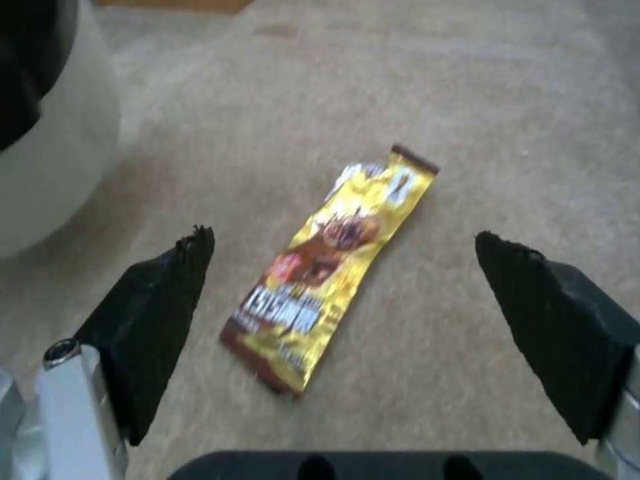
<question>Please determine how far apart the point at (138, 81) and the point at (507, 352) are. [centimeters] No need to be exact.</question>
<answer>Around 56cm.</answer>
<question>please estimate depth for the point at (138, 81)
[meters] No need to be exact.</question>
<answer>Around 0.51m.</answer>
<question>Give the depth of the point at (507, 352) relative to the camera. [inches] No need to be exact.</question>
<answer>Around 9in.</answer>
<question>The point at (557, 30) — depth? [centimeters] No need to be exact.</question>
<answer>Around 52cm.</answer>
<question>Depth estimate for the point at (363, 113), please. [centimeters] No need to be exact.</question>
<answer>Around 41cm.</answer>
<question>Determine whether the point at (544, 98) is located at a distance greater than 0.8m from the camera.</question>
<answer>No.</answer>
